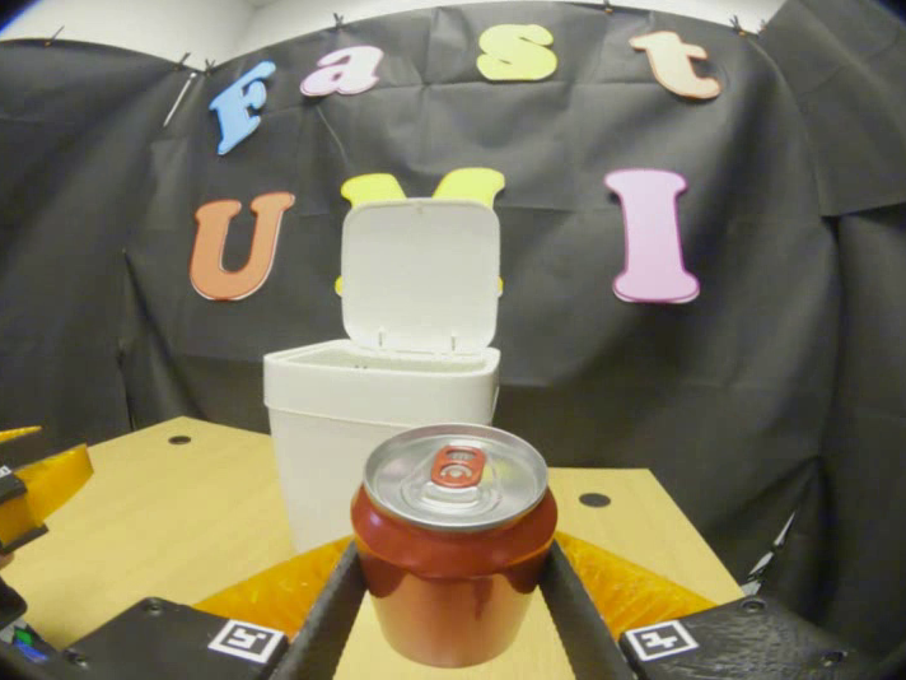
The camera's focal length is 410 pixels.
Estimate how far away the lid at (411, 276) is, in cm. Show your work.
Actual span ≈ 19.0 cm
Opposite edges: (342, 276), (498, 276)
Apparent span = 498 - 342 = 156 px
Distance from the camera = focal length × actual span / apparent span = 410 × 19.0 / 156 = 49.9 cm
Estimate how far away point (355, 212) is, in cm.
46.3
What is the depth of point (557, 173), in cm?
71.9
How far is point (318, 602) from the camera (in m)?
0.084
